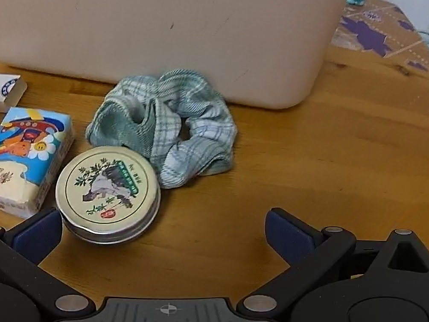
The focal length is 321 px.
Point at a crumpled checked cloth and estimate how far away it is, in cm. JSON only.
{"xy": [170, 120], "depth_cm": 17.0}
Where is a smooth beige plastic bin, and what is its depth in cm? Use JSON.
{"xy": [153, 7], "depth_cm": 16.4}
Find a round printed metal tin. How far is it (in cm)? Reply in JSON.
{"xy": [108, 193], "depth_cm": 15.4}
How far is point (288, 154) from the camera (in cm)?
19.6
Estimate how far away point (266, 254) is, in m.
0.154
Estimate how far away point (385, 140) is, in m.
0.203
